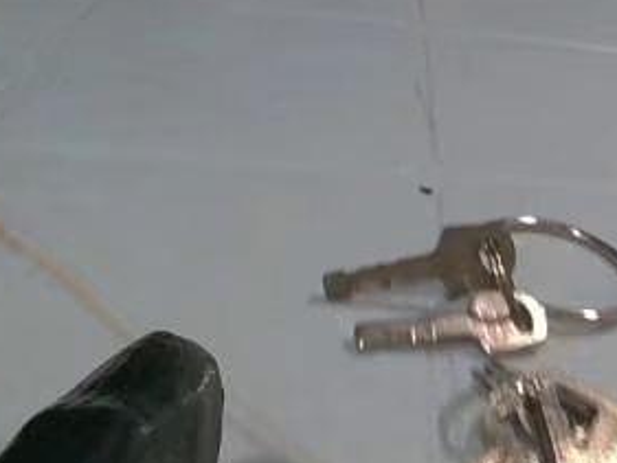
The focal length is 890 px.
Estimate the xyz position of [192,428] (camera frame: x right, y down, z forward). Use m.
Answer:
(-0.012, 0.020, 0.092)

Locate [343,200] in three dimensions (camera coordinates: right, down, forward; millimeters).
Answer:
(8, -7, 210)

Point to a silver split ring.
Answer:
(571, 275)

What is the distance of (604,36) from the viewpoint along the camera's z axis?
0.351 m

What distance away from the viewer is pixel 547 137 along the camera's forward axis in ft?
0.845

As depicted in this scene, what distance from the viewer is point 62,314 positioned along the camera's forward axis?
0.544 feet

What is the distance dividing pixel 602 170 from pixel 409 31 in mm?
100

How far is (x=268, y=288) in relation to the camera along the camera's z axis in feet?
0.586

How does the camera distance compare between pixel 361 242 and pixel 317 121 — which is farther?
pixel 317 121

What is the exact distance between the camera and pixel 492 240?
0.201 m

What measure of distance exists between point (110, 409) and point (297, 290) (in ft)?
0.339

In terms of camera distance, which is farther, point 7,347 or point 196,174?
point 196,174

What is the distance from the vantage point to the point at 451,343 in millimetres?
169

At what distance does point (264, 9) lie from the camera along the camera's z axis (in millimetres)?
310

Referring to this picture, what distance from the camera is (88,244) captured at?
185 millimetres

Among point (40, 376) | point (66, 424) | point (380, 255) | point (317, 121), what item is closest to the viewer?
point (66, 424)

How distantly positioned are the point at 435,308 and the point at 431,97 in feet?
0.353

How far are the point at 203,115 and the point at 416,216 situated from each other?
6.6 centimetres
